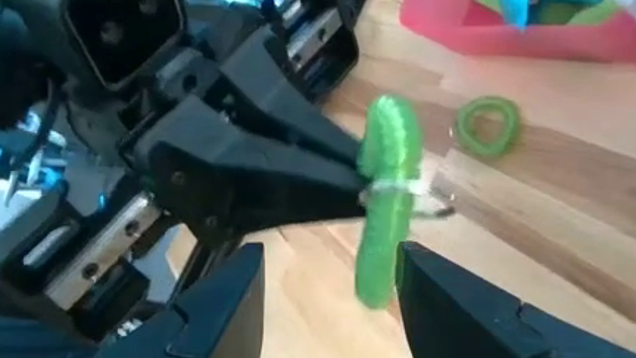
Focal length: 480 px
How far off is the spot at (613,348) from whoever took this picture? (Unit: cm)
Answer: 6.3 cm
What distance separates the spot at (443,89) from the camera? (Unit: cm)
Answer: 44.6 cm
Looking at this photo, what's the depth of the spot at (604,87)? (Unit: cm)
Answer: 33.7 cm
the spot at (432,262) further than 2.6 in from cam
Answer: yes
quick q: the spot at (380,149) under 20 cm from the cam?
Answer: yes
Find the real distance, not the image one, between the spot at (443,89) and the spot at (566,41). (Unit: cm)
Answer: 13.1 cm
